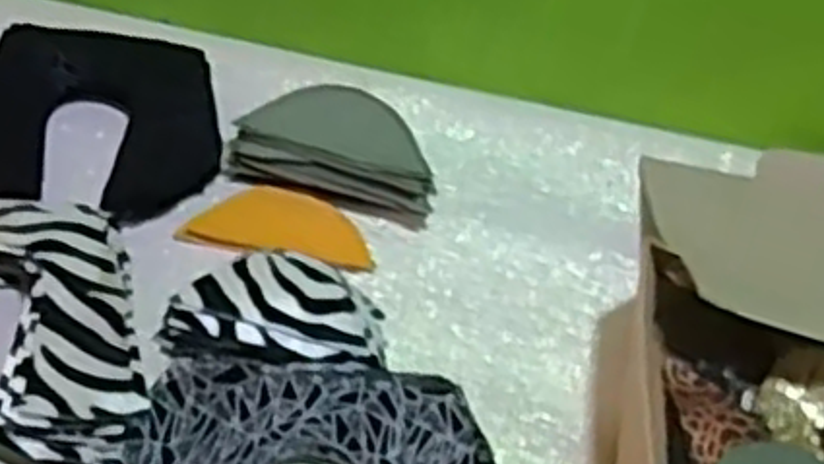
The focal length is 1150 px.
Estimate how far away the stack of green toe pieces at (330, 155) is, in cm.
69.9
